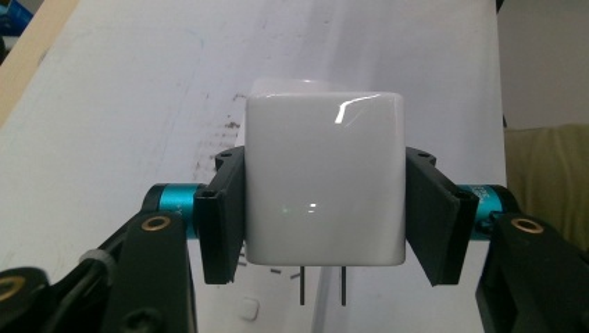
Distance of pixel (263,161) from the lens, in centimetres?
roughly 9.1 centimetres
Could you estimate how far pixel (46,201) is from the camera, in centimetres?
roughly 28.9 centimetres
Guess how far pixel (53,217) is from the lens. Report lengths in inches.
roughly 11.1 inches
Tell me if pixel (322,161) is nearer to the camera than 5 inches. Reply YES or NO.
YES
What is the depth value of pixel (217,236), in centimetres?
roughly 7.6 centimetres
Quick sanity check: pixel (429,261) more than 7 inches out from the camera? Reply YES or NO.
NO
